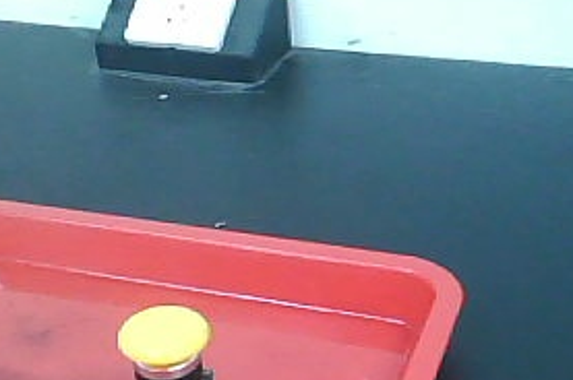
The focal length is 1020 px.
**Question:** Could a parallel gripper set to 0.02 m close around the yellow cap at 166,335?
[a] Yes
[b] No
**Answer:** [b] No

